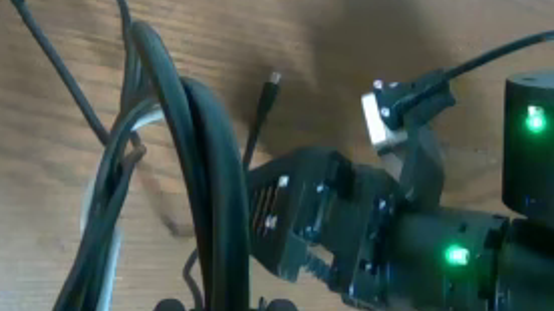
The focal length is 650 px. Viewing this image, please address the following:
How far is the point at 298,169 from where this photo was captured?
0.331 m

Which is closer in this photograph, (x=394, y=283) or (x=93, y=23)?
(x=394, y=283)

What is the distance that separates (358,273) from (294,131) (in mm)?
164

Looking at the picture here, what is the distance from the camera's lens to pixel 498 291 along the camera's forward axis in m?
0.307

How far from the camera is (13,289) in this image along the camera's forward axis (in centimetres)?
35.6

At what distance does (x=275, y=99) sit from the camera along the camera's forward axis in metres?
0.461

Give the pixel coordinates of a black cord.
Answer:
[223, 179]

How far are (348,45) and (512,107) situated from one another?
0.734ft

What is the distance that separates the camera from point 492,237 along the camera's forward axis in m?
0.313

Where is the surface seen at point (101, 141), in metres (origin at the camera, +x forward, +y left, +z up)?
(0.388, 0.106, 0.009)

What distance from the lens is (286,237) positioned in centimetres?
31.9

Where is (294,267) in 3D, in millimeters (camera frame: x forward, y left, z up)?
(320, -7, -53)

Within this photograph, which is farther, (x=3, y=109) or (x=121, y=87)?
(x=121, y=87)

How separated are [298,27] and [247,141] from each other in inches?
3.80

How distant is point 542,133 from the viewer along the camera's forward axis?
0.917 ft

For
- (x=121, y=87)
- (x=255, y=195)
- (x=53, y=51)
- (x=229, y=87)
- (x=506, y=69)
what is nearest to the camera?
(x=255, y=195)

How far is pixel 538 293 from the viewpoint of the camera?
11.67 inches

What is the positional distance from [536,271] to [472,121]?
29.4 cm
